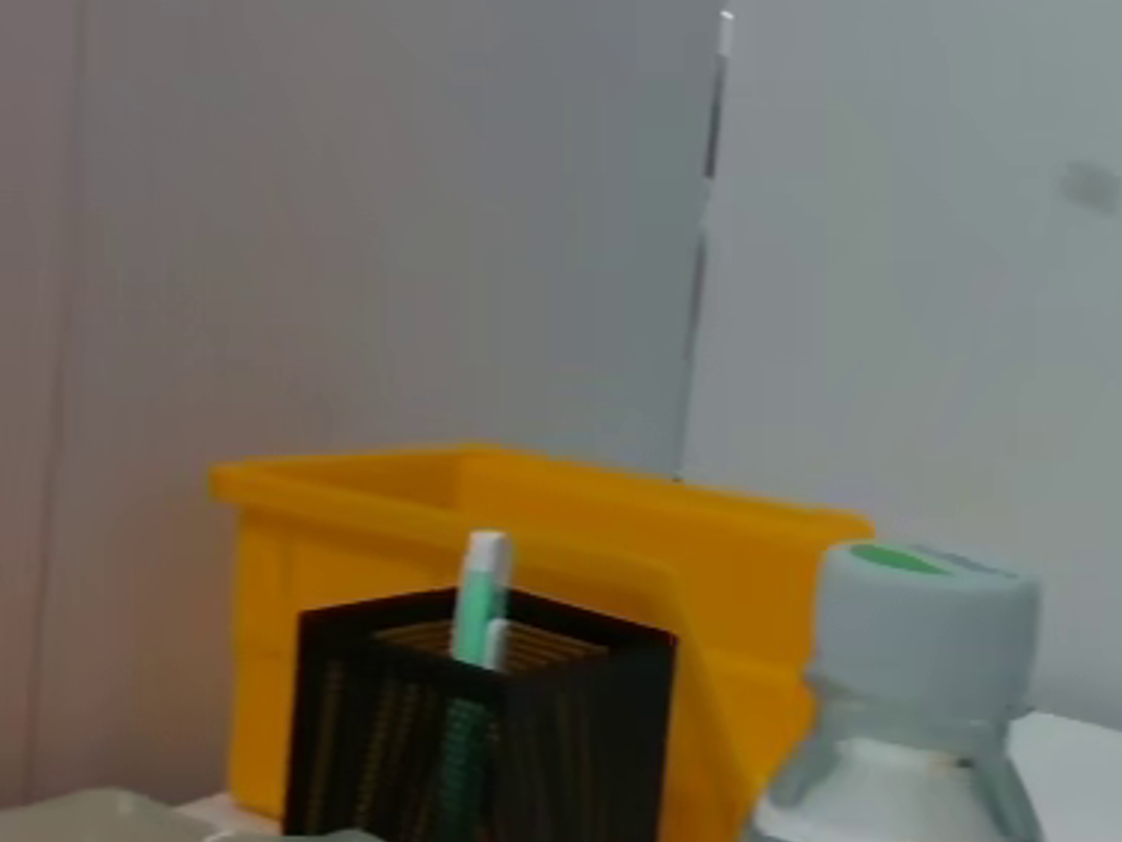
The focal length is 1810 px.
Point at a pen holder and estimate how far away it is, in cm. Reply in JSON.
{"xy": [513, 778], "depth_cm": 43.7}
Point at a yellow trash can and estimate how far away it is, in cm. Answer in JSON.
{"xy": [712, 569], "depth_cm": 67.0}
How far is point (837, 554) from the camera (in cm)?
25.4
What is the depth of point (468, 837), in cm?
44.0
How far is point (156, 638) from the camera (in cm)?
65.7
